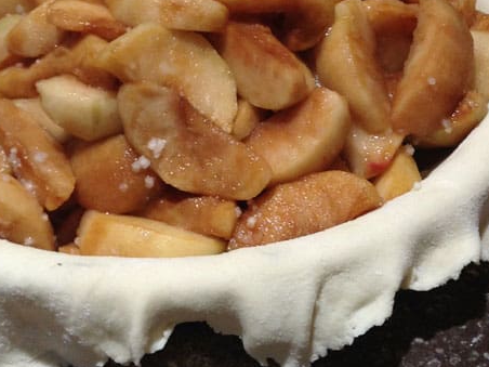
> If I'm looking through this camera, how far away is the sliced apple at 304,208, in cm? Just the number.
55.3
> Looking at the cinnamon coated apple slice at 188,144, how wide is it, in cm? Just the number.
3.1
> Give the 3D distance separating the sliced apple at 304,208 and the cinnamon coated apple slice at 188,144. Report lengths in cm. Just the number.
5.4
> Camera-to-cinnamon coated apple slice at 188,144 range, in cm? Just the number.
54.2
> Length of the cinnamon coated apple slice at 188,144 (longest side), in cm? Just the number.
6.9
